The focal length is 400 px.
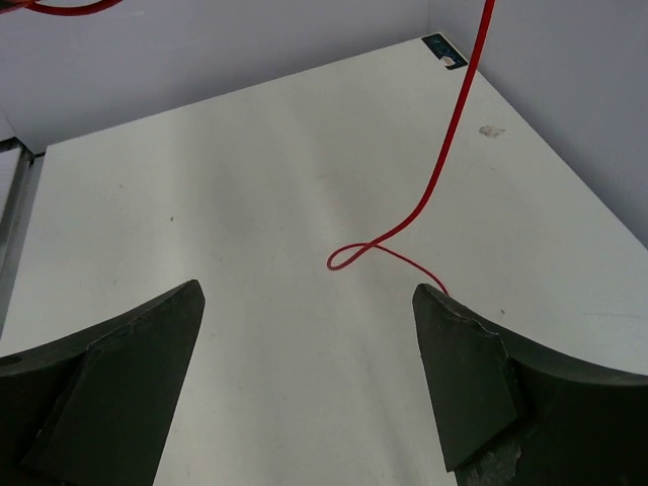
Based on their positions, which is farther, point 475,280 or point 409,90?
point 409,90

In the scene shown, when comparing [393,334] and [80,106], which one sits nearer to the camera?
[393,334]

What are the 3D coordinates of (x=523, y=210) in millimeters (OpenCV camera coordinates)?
(226, -44, 447)

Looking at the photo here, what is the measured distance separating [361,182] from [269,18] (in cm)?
33.3

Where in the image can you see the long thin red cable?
[435, 176]

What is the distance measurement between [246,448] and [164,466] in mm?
75

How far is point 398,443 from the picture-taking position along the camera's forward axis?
330mm

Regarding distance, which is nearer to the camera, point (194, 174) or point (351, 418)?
point (351, 418)

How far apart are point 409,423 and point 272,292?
0.190 meters

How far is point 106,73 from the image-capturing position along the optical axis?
2.046ft

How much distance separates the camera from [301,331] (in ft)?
1.317

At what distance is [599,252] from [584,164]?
0.408ft

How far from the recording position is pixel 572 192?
1.477 ft

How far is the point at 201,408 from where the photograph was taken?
371 millimetres

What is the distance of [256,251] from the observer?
0.467 metres

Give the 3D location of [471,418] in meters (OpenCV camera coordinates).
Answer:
(0.035, 0.040, 0.093)

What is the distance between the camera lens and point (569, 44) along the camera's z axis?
16.95 inches

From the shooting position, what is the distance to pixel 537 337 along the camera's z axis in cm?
36.3
